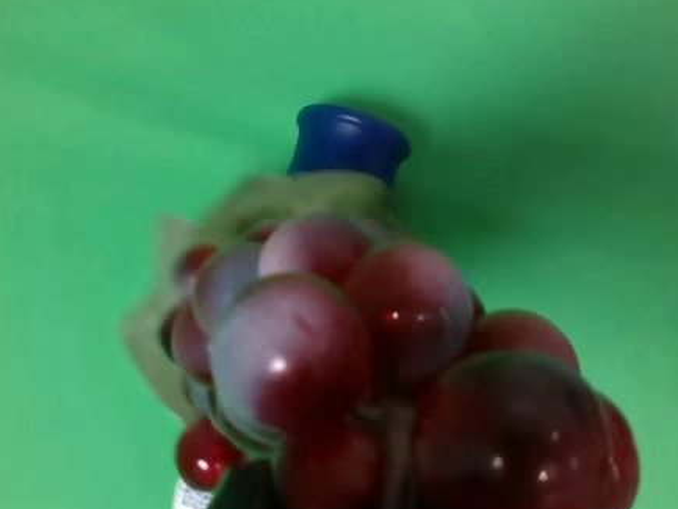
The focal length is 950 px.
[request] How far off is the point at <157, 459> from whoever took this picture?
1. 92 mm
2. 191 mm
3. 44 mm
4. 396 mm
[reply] 4.
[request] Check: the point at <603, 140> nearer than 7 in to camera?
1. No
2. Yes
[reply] 1.
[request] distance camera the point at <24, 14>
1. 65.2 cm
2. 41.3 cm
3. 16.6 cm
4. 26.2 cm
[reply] 2.
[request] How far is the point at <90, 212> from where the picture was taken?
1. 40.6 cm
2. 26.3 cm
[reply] 1.
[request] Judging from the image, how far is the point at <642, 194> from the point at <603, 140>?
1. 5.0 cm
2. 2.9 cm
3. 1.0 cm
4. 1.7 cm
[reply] 2.
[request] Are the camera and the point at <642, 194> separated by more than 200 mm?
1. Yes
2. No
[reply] 1.
